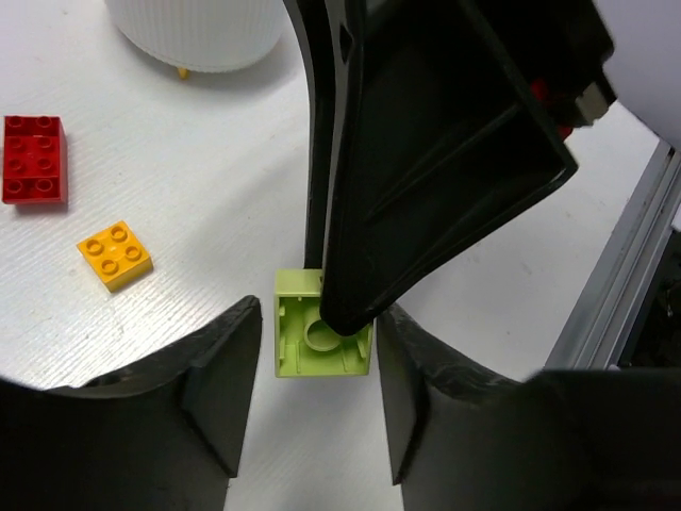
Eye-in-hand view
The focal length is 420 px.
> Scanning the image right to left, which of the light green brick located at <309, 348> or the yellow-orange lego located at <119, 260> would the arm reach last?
the yellow-orange lego
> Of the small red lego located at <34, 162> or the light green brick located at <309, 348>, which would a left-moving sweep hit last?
the small red lego
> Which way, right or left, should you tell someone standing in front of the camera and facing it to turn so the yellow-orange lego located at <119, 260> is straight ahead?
right
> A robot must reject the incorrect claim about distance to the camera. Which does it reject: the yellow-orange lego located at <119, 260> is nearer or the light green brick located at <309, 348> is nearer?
the yellow-orange lego is nearer
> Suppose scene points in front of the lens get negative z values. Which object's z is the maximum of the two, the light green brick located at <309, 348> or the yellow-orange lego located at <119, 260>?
the light green brick
